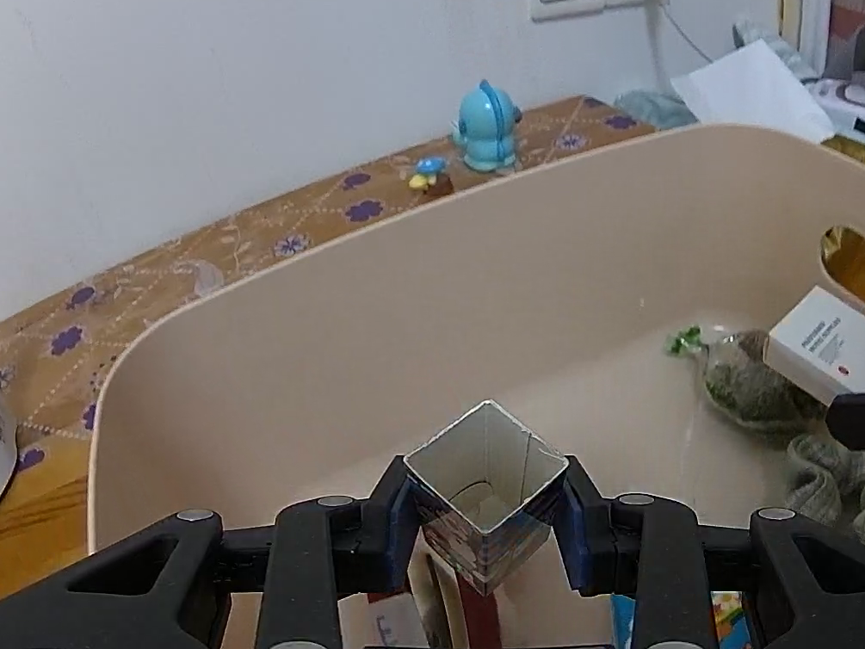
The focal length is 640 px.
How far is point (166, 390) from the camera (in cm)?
20.2
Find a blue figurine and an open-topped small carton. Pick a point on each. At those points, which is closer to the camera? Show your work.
Blue figurine: at (489, 126), depth ≈ 48.0 cm
Open-topped small carton: at (485, 498), depth ≈ 14.0 cm
Comparison: 14.0 < 48.0
Answer: open-topped small carton
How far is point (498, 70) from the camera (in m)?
0.569
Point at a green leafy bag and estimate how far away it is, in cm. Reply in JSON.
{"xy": [741, 383], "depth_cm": 27.2}
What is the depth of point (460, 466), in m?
0.135
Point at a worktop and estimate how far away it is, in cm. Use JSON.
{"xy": [15, 502], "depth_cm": 28.6}
